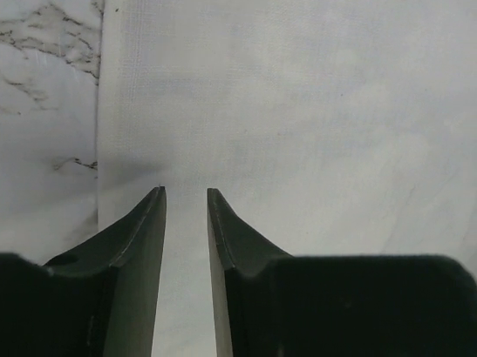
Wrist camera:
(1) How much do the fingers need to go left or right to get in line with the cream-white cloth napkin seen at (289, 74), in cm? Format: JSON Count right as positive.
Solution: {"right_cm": 5.4}
